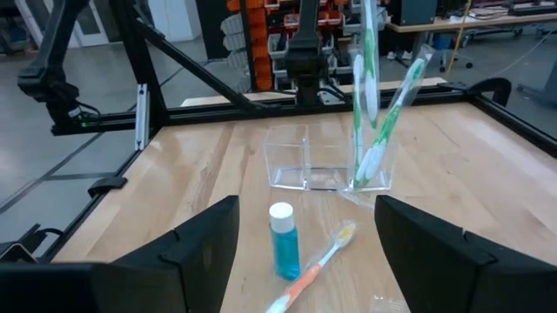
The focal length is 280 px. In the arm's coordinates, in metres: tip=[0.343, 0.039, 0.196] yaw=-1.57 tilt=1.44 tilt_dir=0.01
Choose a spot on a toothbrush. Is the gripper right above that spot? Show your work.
Toothbrush: pixel (372, 160)
Going straight down, the gripper lands: below the picture
Error right in the picture ~ 0.103 m
Error up in the picture ~ 0.256 m
Picture right, in the arm's axes = (cos(yaw), sin(yaw)) = (cos(-1.57), sin(-1.57)) = (0.001, -1.000)
Picture up, in the arm's axes = (-sin(yaw), cos(yaw)) = (1.000, 0.001)
Move = error right * picture right + error up * picture up = 0.103 * (0.001, -1.000) + 0.256 * (1.000, 0.001) = (0.256, -0.103) m
Target = tip + move = (0.343, 0.039) + (0.256, -0.103) = (0.599, -0.064) m
Length of the move = sqrt(0.256**2 + (-0.103)**2) = 0.276 m
Lined up (within 0.02 m)? 0.276 >= 0.02, so no
